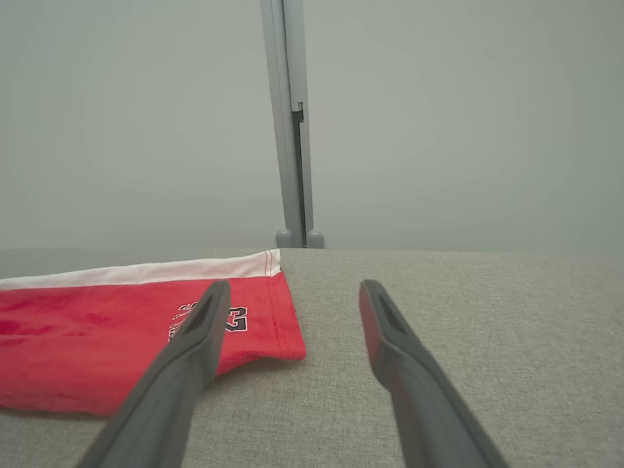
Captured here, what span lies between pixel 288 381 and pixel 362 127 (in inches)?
20.22

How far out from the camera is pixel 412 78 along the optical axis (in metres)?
0.571

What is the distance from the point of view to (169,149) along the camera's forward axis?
0.686 metres

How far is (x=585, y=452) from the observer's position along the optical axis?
6.63 inches

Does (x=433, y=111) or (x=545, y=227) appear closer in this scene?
(x=433, y=111)

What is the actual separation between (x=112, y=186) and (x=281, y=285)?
2.142ft

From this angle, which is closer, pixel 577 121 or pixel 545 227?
pixel 577 121

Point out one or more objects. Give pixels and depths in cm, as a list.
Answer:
- grey post [289,123]: 63.9 cm
- garment [88,345]: 20.5 cm

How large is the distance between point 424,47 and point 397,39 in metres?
0.046

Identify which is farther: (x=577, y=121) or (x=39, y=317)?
(x=577, y=121)

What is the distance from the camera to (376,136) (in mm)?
620

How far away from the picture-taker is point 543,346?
9.41 inches

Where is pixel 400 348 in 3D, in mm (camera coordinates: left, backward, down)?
(-21, -78, 28)

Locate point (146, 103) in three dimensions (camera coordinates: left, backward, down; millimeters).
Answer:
(338, -646, -265)

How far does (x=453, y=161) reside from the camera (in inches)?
24.48

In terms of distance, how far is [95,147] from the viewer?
0.700m

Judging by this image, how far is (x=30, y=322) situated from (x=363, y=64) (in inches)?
22.91

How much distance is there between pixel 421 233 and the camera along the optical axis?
696 millimetres
